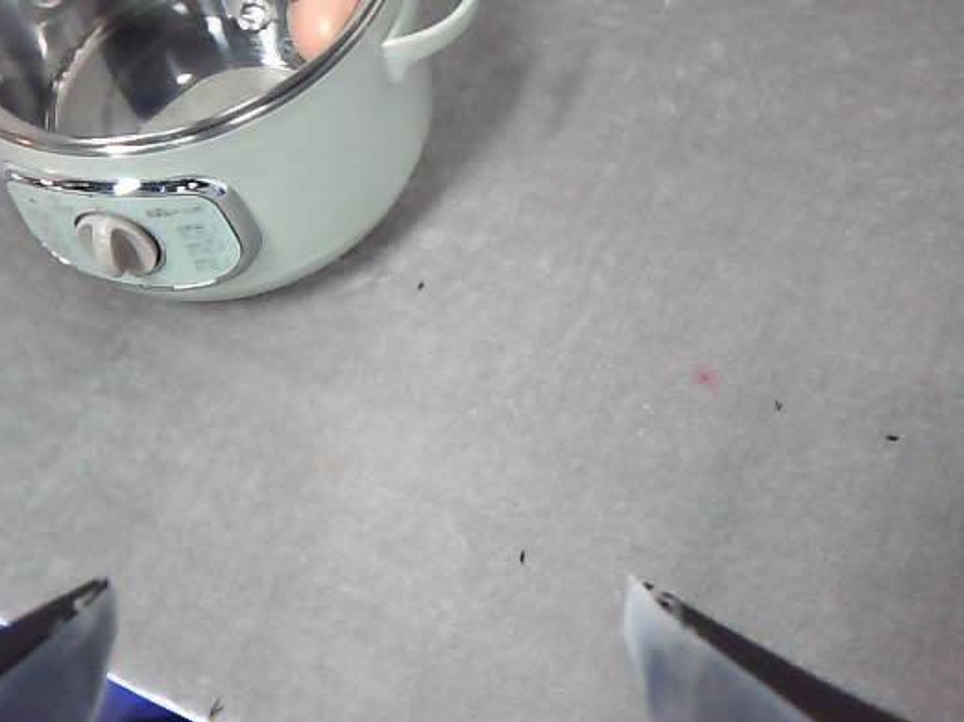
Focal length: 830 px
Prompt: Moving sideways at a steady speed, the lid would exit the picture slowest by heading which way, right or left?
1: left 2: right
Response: 2

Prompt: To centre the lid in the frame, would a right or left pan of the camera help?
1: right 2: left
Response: 2

